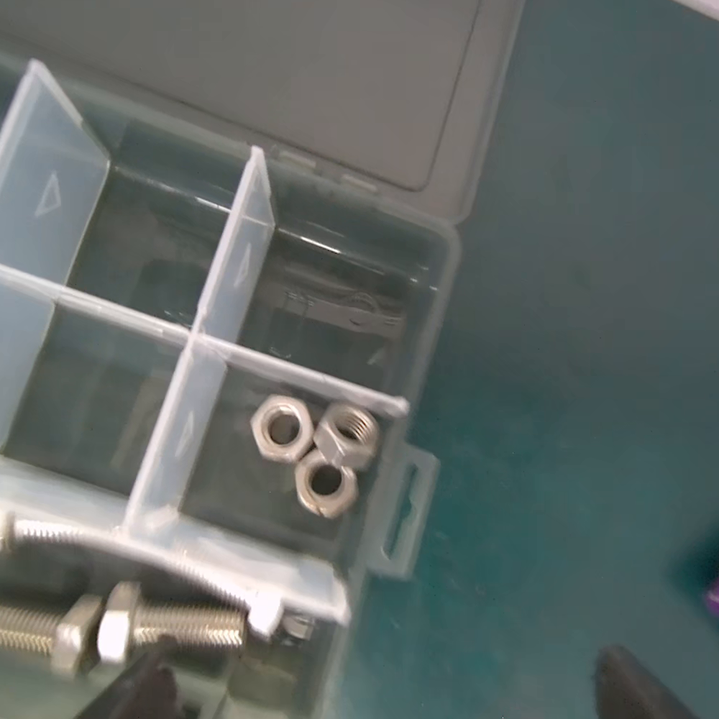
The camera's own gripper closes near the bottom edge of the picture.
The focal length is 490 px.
L/R of the grey plastic divided case at (163,464) w.r.t. gripper	left
the grey plastic divided case at (163,464) depth estimate	16.2 cm
